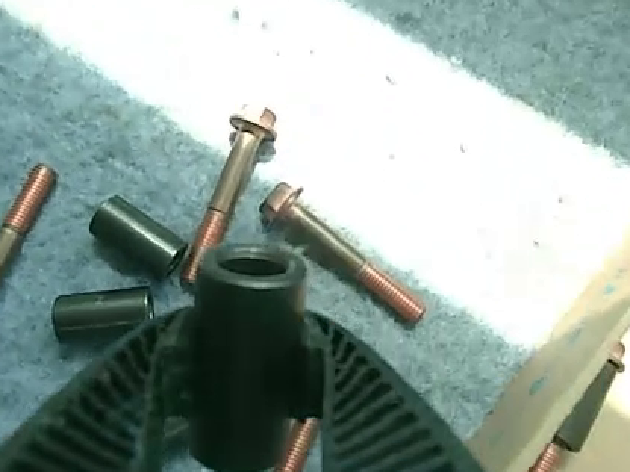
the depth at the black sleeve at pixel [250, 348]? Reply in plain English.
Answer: Close to 0.118 meters.
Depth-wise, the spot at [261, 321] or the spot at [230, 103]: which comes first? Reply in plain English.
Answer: The spot at [261, 321] is nearer the lens.
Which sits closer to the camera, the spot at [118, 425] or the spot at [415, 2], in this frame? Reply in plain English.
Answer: The spot at [118, 425] is closer to the camera.
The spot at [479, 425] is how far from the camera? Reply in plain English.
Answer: I'd say 0.265 meters.
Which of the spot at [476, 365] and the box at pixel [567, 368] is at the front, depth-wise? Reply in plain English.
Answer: The box at pixel [567, 368], it seems.
